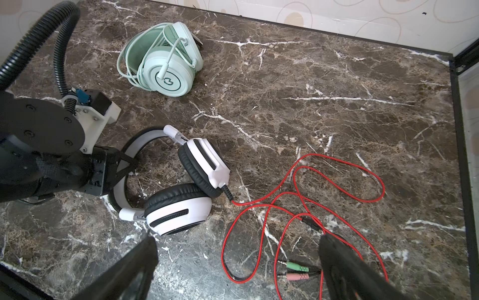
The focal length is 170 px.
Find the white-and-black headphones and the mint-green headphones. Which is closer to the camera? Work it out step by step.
White-and-black headphones: pixel (178, 206), depth ≈ 22.9 cm
Mint-green headphones: pixel (150, 58), depth ≈ 32.5 cm
Depths: 22.9 < 32.5
Closer: white-and-black headphones
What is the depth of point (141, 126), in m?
0.387
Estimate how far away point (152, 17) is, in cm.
52.1
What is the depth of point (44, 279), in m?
0.294
